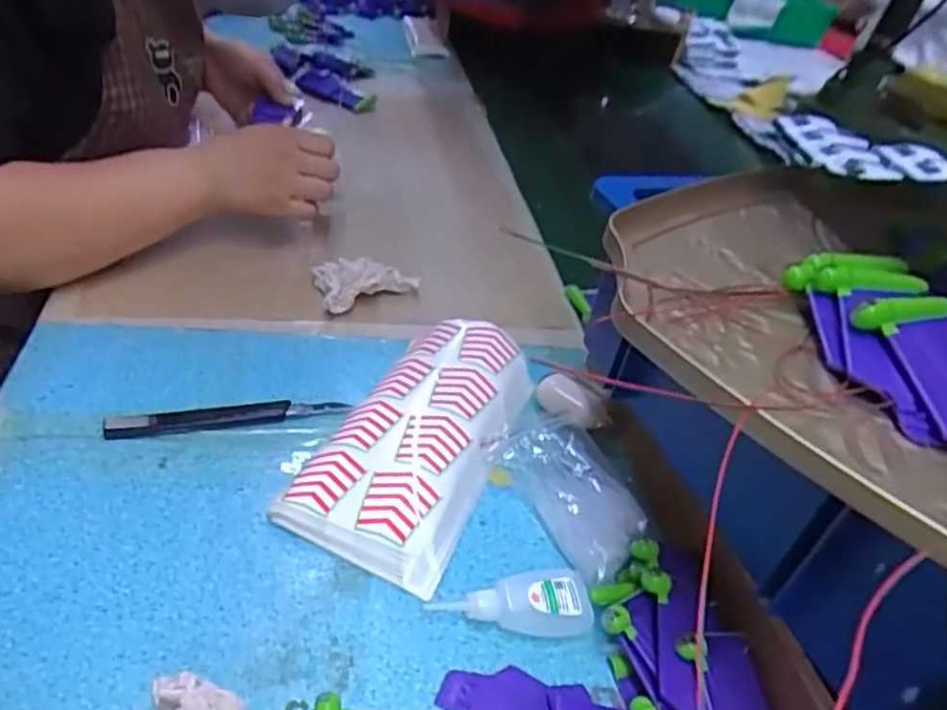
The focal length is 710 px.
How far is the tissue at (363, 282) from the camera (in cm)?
60.8
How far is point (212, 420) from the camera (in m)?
0.48
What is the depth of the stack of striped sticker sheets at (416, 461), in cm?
47.7
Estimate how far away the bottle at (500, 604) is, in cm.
38.6
